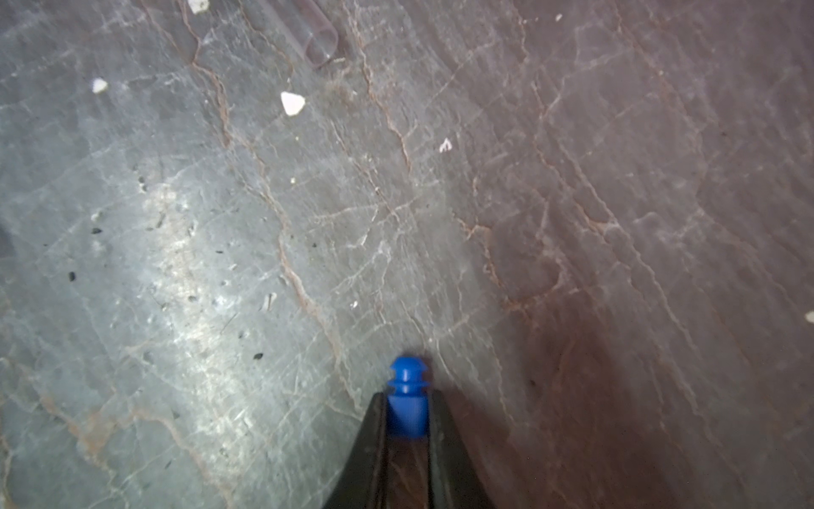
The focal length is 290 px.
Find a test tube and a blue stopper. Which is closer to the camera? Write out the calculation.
Test tube: pixel (306, 27), depth ≈ 11.1 cm
Blue stopper: pixel (408, 410), depth ≈ 8.8 cm
Depths: 8.8 < 11.1
Answer: blue stopper
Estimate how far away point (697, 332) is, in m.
0.120
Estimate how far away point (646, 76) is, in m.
0.131
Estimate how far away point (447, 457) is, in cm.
6.7
